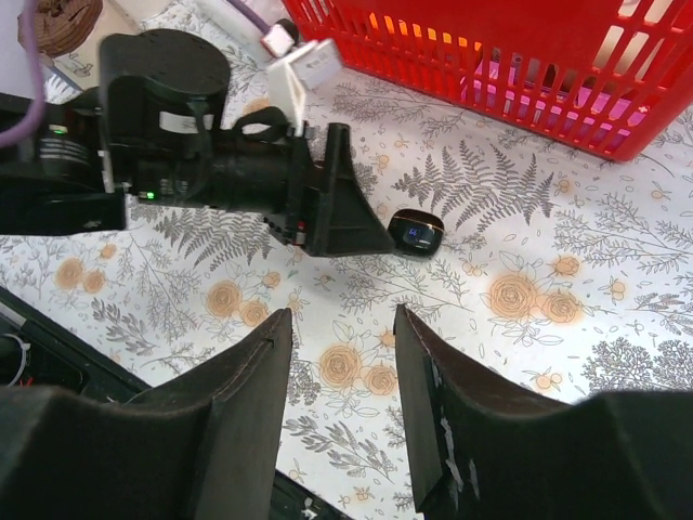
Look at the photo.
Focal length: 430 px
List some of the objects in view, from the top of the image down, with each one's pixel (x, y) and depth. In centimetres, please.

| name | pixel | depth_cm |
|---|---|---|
| red plastic basket | [600, 77] | 31.3 |
| small black case | [419, 234] | 39.9 |

